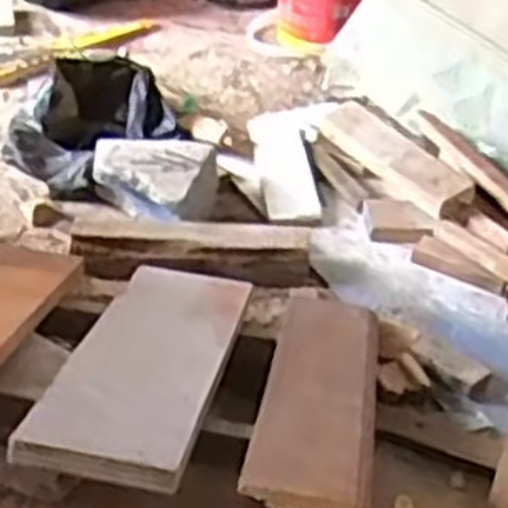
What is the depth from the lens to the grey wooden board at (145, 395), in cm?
83.6
